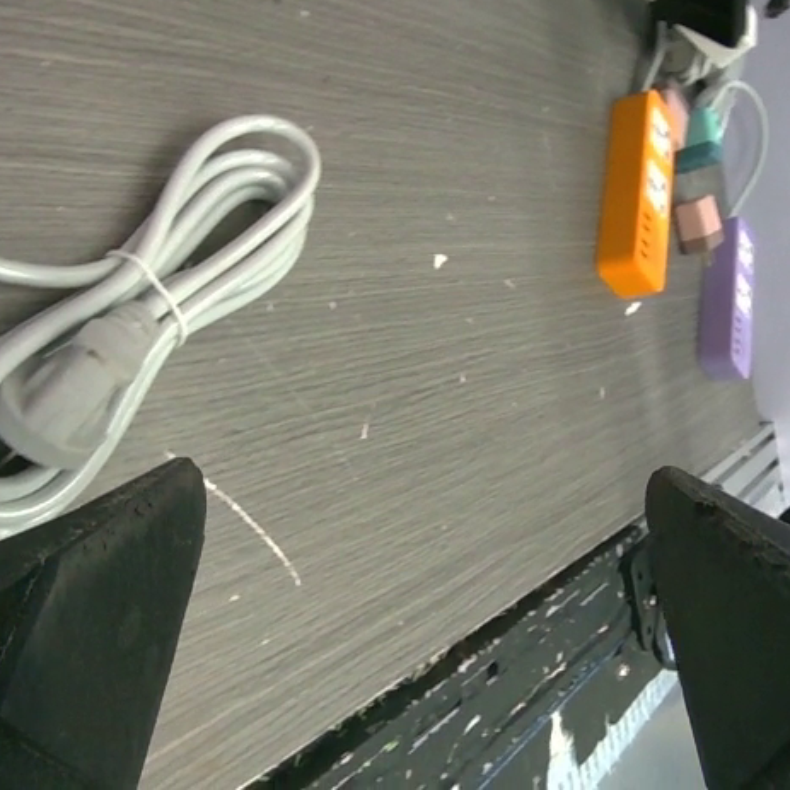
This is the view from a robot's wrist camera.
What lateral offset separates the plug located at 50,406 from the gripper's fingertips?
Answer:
left: 3.8 inches
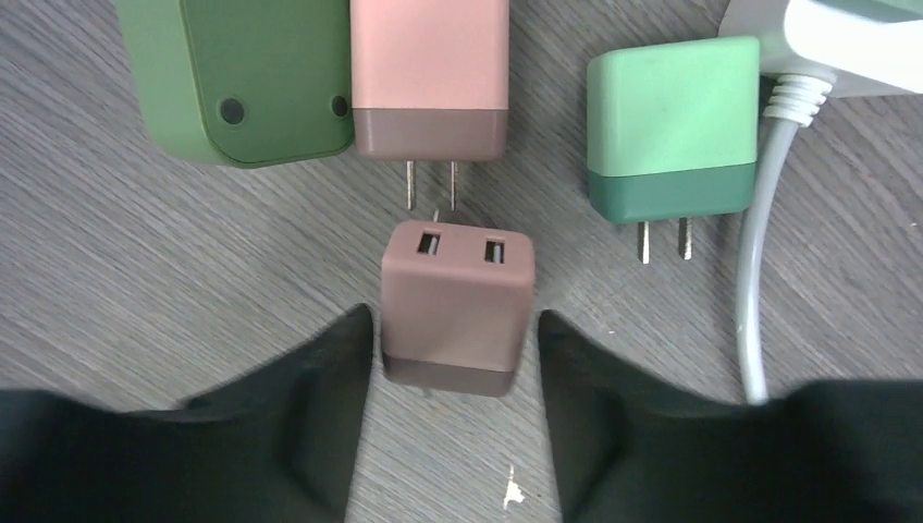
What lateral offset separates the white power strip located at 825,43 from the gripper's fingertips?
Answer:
right: 3.5 inches
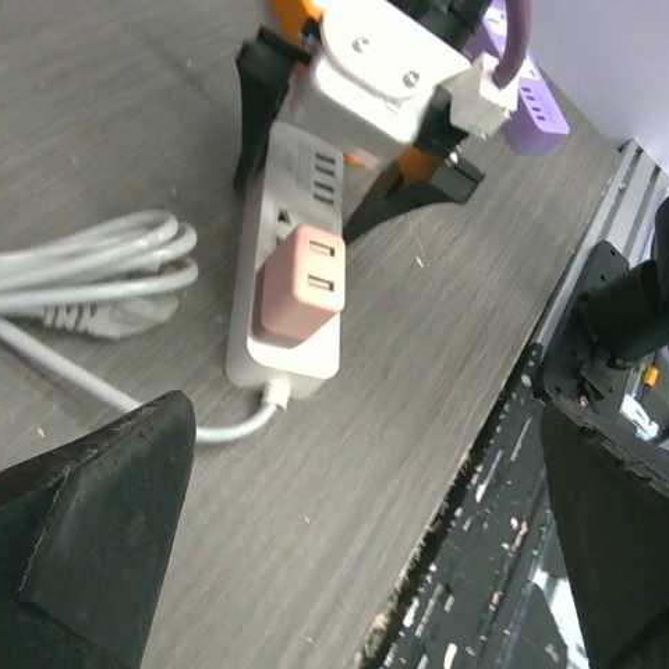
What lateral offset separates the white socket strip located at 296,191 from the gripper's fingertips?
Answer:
left: 1.6 inches
